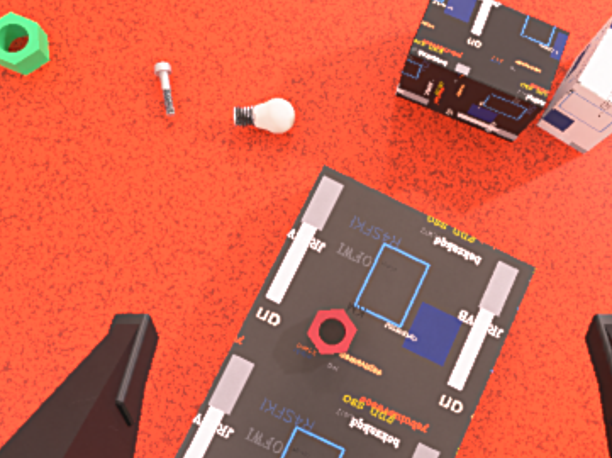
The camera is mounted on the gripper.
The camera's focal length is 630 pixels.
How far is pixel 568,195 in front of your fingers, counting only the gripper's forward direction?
26.2 cm ahead.
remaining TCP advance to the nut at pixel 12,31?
31.9 cm along the approach axis.
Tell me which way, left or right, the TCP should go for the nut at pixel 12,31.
I'm going with left.
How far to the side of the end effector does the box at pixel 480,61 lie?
Estimate: 6.7 cm to the right.
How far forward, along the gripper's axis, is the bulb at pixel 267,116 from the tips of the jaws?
Something like 27.4 cm.
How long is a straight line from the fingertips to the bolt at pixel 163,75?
The fingertips are 35.2 cm from the bolt at pixel 163,75.
